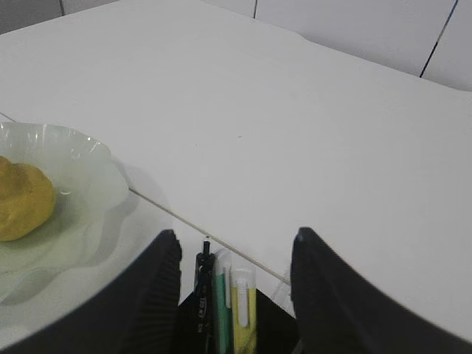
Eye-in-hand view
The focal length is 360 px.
how much to nudge the hand left or right for the black pen at (x=203, y=294)
Answer in cm. 1.7 cm left, more or less.
remaining TCP advance to the black pen at (x=203, y=294) (cm)? I'd say 6.2 cm.
In the gripper's frame of reference, is the black pen at (x=203, y=294) up or down from the jaws' axis, and how much (cm)? Jog 8.5 cm down.
